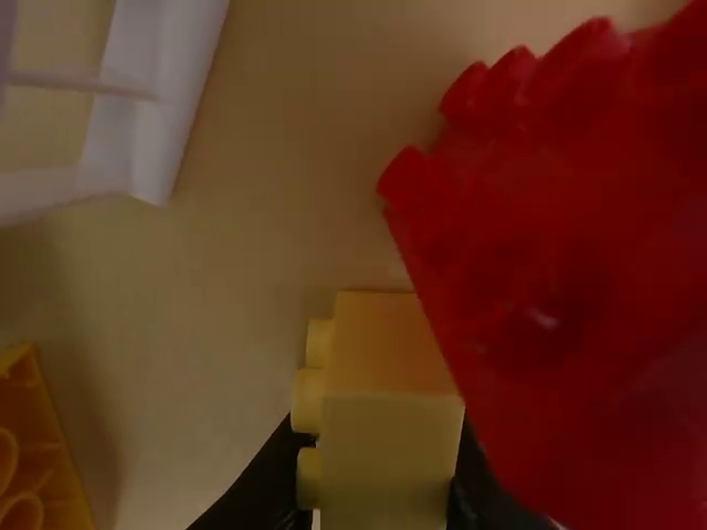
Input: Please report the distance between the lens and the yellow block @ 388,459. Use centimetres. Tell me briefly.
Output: Looking through the camera, the yellow block @ 388,459 is about 5.9 cm away.
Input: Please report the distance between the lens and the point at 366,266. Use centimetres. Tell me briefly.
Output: Looking through the camera, the point at 366,266 is about 8.4 cm away.
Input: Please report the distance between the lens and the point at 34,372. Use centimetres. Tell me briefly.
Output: Looking through the camera, the point at 34,372 is about 8.8 cm away.
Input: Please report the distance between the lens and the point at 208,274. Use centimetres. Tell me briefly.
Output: Looking through the camera, the point at 208,274 is about 8.3 cm away.
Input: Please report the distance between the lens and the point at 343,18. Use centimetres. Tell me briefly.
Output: Looking through the camera, the point at 343,18 is about 6.9 cm away.
